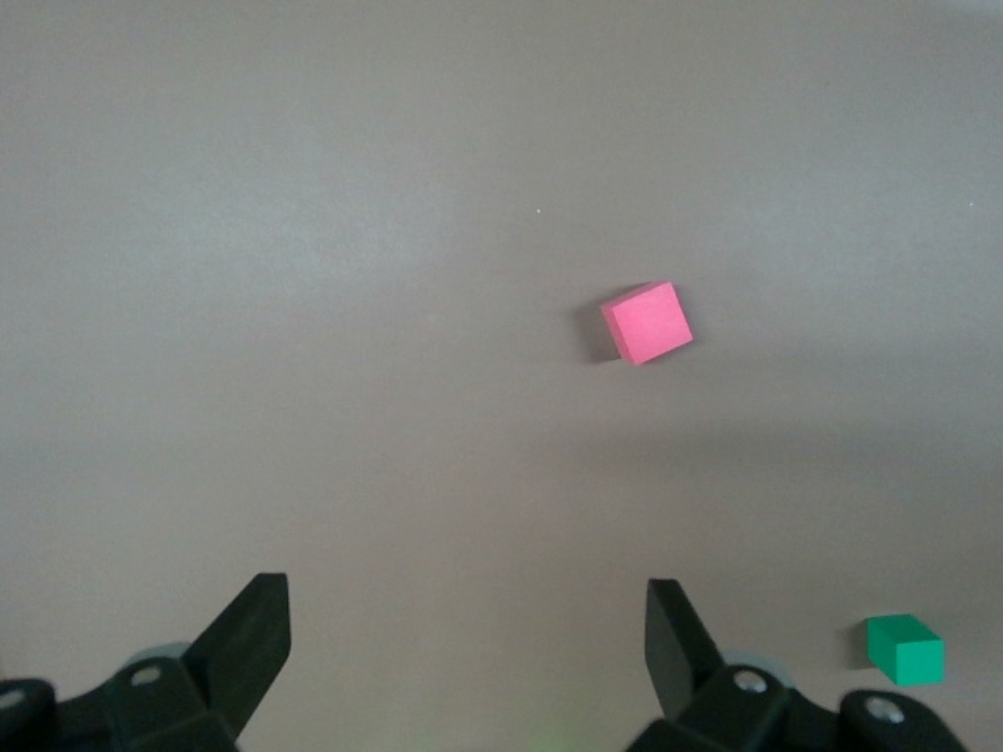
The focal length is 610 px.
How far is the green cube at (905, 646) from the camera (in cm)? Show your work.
Actual size: about 7.2 cm
Edge pixels: (905, 614), (905, 685)
Apparent size = 685 - 614 = 71 px
Depth = focal length * actual size / apparent size = 610 * 7.2 / 71 = 61.9 cm
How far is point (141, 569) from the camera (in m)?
0.655
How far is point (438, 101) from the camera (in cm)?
58.4
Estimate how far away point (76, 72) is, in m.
0.576
